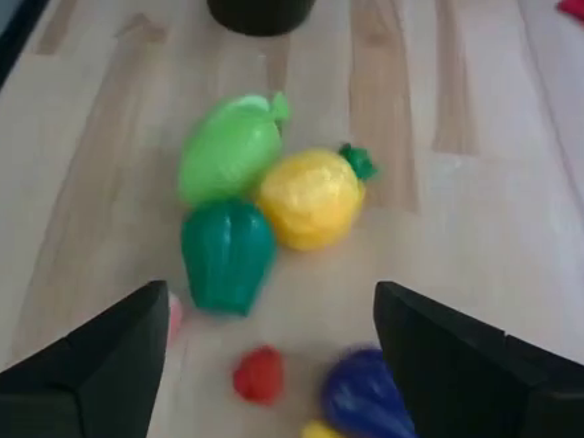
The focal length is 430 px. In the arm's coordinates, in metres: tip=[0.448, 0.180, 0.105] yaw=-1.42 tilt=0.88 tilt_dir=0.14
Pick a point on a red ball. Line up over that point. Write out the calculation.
Red ball: at (258, 375)
Spot straight below the gripper: (263, 371)
Gap right in the image ≈ -0.002 m
Gap up in the image ≈ -0.002 m
Image right, in the arm's axes = (cos(yaw), sin(yaw)) = (cos(-1.42), sin(-1.42)) = (0.150, -0.989)
Image up, in the arm's axes = (-sin(yaw), cos(yaw)) = (0.989, 0.150)
Move = gap right × image right + gap up × image up = -0.002 × (0.150, -0.989) + (-0.002) × (0.989, 0.150) = (-0.002, 0.002) m
Target = tip + move = (0.448, 0.180) + (-0.002, 0.002) = (0.446, 0.182) m
Distance to move = √((-0.002)² + 0.002²) = 0.003 m
Lined up to begin with (within 0.02 m)? 0.003 < 0.02, so yes
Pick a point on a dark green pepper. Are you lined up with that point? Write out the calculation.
Dark green pepper: at (228, 245)
Spot straight below the gripper: (263, 371)
Gap right in the image ≈ -0.016 m
Gap up in the image ≈ 0.050 m
Image right, in the arm's axes = (cos(yaw), sin(yaw)) = (cos(-1.42), sin(-1.42)) = (0.150, -0.989)
Image up, in the arm's axes = (-sin(yaw), cos(yaw)) = (0.989, 0.150)
Move = gap right × image right + gap up × image up = -0.016 × (0.150, -0.989) + 0.050 × (0.989, 0.150) = (0.047, 0.023) m
Target = tip + move = (0.448, 0.180) + (0.047, 0.023) = (0.495, 0.203) m
Distance to move = √(0.047² + 0.023²) = 0.052 m
Lined up (within 0.02 m)? 0.052 ≥ 0.02, so no
